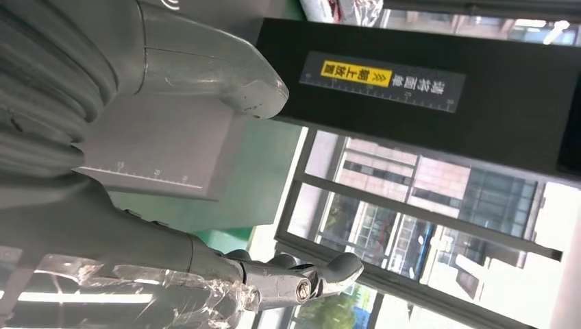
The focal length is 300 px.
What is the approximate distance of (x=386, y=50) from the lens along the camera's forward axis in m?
0.382

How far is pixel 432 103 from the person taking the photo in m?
0.351

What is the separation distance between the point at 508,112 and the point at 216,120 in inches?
14.09

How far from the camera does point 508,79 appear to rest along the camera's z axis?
0.327 meters

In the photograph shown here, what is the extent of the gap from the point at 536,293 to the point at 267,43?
203.0cm

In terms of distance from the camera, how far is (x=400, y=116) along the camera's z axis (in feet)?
1.185

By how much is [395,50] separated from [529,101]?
0.159m

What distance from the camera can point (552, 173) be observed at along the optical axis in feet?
0.979

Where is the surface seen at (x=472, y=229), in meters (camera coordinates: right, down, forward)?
(1.136, 0.386, 1.832)

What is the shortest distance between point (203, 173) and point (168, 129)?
0.302 ft

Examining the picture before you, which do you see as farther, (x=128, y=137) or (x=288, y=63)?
(x=288, y=63)

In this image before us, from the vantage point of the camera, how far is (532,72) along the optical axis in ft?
1.049

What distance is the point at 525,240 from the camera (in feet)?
5.609

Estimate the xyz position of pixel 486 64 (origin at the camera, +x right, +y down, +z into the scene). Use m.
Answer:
(0.225, -0.118, 0.337)

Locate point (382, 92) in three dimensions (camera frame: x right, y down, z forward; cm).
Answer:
(11.7, -9.6, 37.4)

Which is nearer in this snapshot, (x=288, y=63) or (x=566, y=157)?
(x=566, y=157)

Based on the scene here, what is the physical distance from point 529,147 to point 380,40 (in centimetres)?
21.4

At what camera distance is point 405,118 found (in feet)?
1.177

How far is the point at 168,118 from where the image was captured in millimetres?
344

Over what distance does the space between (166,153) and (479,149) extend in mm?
360
